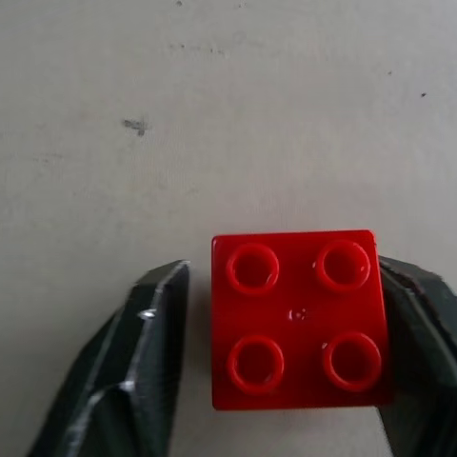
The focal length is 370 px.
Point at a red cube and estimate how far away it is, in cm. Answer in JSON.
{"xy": [300, 335], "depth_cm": 7.4}
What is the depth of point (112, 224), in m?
0.106
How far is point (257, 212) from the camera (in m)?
0.108
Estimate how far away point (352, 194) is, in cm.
11.0
